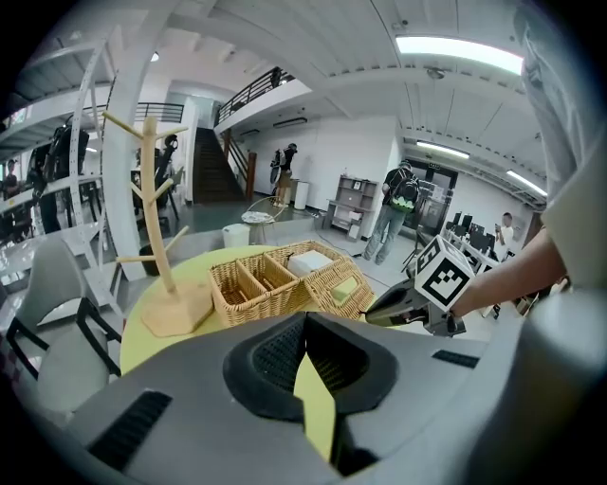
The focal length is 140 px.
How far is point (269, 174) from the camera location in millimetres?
4626

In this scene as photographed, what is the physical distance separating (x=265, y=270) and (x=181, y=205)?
3263 mm

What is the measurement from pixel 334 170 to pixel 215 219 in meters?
2.789

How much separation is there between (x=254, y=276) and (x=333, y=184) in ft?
11.338

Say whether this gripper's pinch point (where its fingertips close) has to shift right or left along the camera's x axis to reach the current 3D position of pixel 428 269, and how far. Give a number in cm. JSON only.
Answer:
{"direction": "right", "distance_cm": 16.4}

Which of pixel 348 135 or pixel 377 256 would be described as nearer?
pixel 377 256

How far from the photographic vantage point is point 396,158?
292.5 cm

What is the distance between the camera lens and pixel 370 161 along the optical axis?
2669 millimetres

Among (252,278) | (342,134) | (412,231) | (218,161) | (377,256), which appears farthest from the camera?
(412,231)

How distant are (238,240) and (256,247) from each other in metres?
1.091

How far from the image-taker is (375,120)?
7.630 ft

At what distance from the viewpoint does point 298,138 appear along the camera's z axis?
3.586 metres

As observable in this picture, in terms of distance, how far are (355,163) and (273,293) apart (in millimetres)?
3437

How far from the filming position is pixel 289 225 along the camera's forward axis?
8.606ft

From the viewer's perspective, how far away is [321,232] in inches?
124.20

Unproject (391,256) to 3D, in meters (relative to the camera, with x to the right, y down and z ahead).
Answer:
(1.703, 0.294, 2.548)

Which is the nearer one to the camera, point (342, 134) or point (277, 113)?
point (342, 134)

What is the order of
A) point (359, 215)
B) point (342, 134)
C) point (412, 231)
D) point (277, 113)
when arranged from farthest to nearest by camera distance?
point (412, 231), point (277, 113), point (342, 134), point (359, 215)

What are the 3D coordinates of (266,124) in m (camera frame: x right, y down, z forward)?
(-1.212, -3.827, 3.849)

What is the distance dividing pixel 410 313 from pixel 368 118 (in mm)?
3747

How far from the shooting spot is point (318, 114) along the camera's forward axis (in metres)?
2.944

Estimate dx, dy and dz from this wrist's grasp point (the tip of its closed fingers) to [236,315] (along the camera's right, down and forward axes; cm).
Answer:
(-10.4, 5.4, 7.1)

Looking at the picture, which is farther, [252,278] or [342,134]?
[342,134]

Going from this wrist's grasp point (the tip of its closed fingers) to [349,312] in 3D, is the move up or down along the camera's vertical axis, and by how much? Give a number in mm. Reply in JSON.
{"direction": "down", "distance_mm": 93}

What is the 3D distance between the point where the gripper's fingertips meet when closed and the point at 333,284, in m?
0.194

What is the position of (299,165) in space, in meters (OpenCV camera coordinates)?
(-0.138, -2.170, 3.802)

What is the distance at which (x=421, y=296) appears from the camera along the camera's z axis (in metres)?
0.177
